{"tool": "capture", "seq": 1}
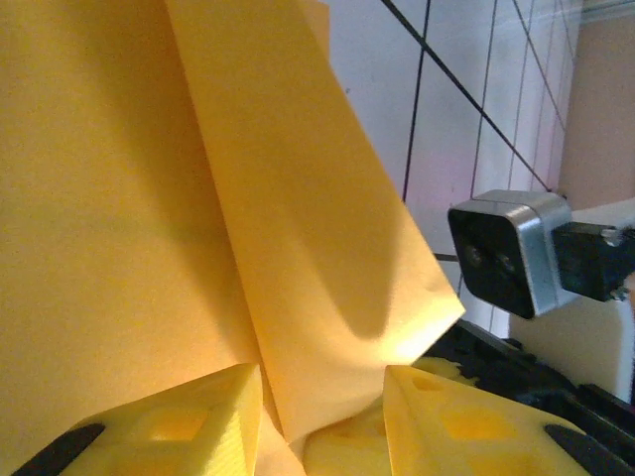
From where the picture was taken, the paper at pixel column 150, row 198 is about 0.088 m away.
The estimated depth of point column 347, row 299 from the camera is 0.107 m.
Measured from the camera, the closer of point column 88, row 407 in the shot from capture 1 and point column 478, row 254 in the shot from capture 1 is point column 88, row 407 in the shot from capture 1.
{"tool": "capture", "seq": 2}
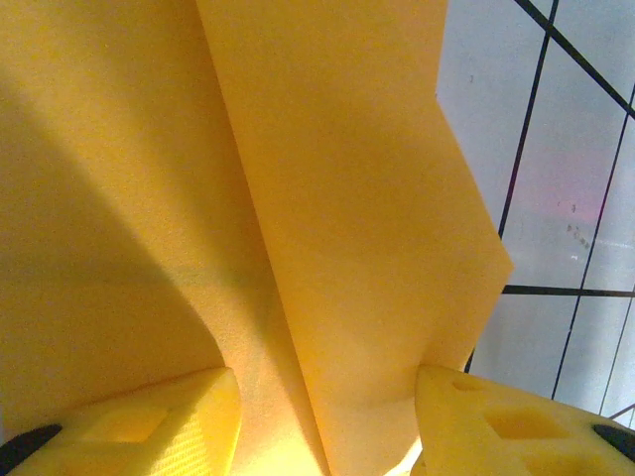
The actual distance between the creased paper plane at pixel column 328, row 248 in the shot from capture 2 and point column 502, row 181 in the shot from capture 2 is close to 0.083 m.
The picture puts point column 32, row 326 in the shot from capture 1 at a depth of 0.073 m.
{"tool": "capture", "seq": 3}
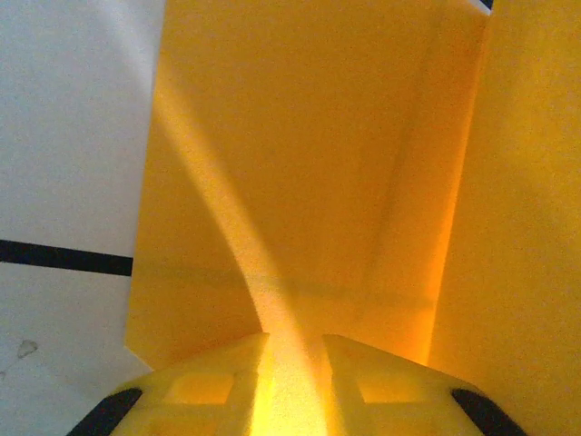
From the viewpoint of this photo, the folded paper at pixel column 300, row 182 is 0.088 m away.
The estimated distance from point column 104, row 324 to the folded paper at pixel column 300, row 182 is 0.053 m.
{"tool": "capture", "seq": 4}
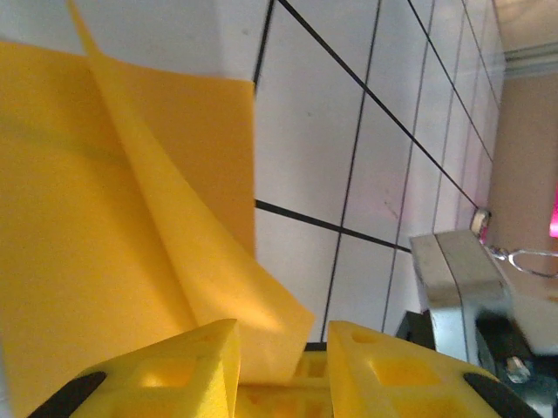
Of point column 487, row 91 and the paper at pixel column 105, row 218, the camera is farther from point column 487, row 91.
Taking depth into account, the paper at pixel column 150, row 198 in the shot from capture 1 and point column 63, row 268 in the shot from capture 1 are 0.022 m apart.
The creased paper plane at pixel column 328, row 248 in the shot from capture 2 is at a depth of 0.083 m.
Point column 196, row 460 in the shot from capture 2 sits 0.069 m from the camera.
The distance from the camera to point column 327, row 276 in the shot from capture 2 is 0.084 m.
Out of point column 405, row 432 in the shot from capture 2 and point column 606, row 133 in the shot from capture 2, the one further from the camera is point column 606, row 133 in the shot from capture 2.
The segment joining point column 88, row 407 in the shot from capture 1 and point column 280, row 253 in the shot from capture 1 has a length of 0.054 m.
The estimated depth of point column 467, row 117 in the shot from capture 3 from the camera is 0.112 m.
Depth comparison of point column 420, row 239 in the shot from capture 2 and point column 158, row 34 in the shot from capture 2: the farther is point column 420, row 239 in the shot from capture 2.
